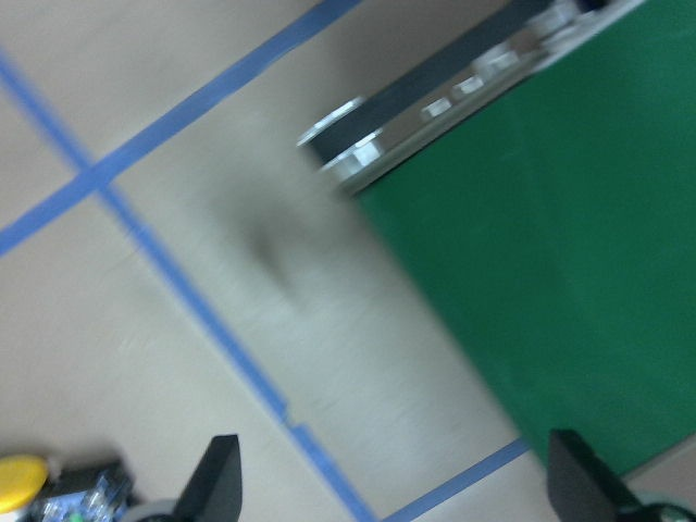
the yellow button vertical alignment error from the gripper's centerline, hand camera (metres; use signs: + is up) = -0.054
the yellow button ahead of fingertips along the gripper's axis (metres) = 0.077
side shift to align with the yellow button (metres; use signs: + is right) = -0.173
